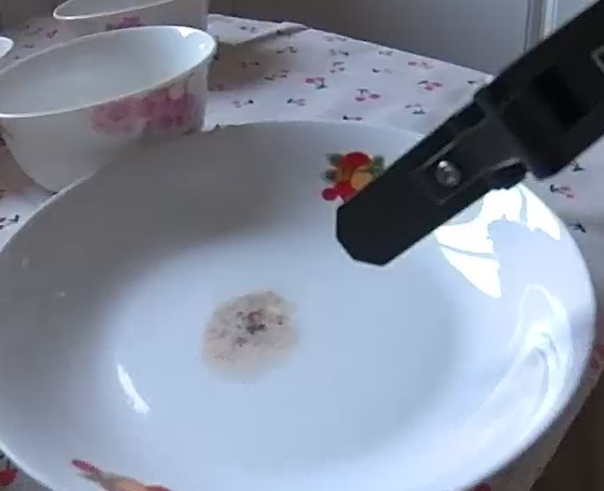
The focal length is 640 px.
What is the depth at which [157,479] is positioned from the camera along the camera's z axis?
14.4cm

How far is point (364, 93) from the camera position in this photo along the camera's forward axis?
359mm

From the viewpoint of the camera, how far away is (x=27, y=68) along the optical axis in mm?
295

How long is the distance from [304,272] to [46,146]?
11.6 centimetres

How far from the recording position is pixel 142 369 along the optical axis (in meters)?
0.184

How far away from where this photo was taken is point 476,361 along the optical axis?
0.586 ft

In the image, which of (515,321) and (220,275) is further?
(220,275)

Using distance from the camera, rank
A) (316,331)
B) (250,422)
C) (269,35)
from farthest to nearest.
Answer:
(269,35) > (316,331) > (250,422)

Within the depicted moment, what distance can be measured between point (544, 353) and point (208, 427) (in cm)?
9.2

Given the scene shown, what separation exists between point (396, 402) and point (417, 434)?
0.52 inches

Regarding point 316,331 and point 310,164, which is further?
point 310,164

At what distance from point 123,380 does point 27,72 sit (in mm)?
192

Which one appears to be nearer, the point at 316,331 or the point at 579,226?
the point at 316,331

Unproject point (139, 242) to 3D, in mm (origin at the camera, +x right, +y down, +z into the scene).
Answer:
(-58, -2, 226)

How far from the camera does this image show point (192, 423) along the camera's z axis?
0.167 m

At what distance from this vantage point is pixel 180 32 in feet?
0.995

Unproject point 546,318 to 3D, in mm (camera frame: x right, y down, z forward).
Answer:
(68, 18, 167)

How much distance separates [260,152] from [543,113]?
152mm

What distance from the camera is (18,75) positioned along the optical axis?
0.290 m

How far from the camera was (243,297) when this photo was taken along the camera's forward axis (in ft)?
0.681

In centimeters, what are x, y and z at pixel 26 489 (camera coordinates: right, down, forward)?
(-7.6, 6.5, 15.4)

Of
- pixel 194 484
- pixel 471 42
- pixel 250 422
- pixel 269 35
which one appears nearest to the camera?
pixel 194 484

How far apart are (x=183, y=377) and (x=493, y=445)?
9.1 centimetres
